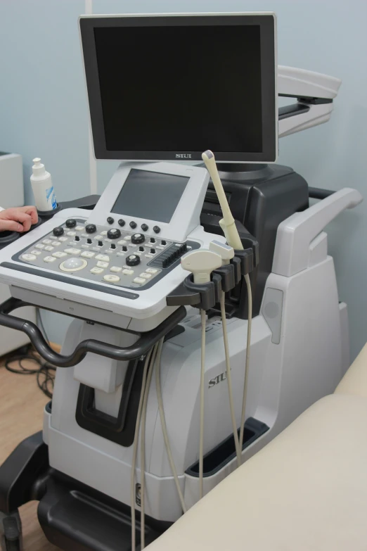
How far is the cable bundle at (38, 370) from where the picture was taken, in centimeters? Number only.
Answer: 325.9
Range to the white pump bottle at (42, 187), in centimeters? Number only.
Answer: 208.1
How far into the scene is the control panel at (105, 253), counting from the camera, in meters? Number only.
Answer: 1.938
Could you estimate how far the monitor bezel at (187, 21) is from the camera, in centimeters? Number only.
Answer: 192.1
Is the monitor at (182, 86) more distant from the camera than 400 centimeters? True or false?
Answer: false
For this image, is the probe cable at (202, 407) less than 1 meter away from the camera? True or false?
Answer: false
